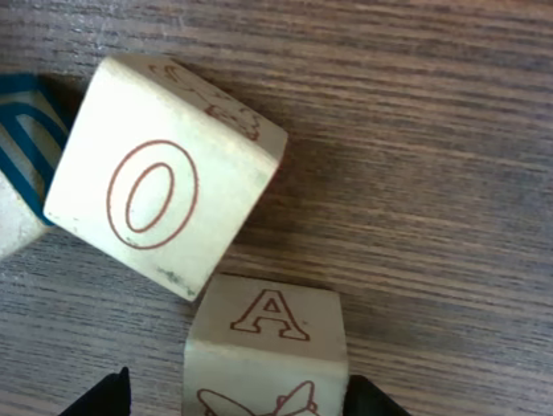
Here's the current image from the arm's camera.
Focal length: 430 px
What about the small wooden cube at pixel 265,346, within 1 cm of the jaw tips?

Nope

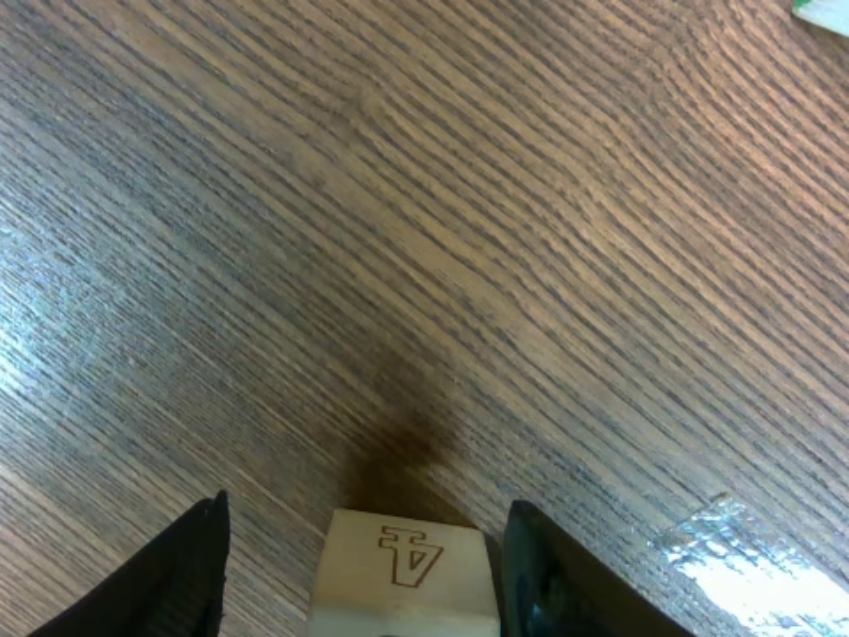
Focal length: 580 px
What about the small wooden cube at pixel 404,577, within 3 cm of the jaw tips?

Yep

